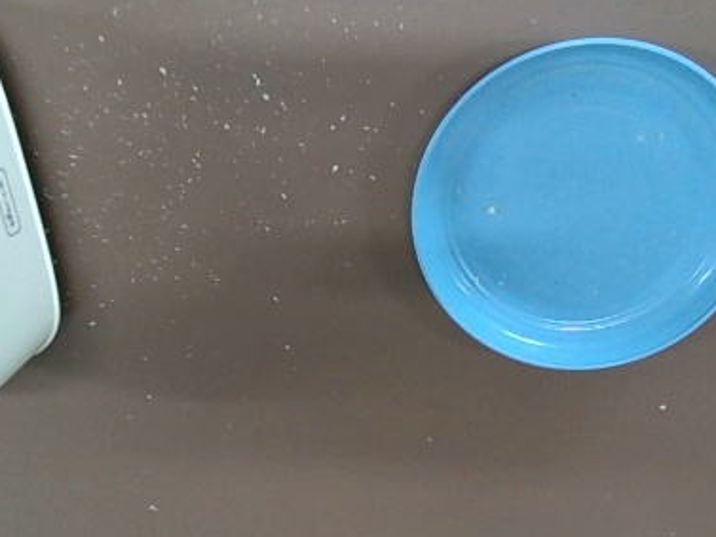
1. Please determine how far apart point (202, 71) and point (228, 359) are. Use cm.
18.9
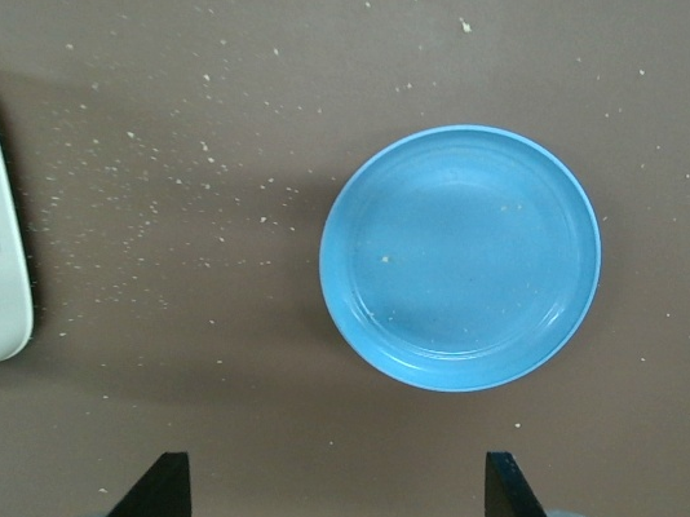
2. Please determine how far apart point (283, 88) and point (681, 387) are. Use cm.
38.9
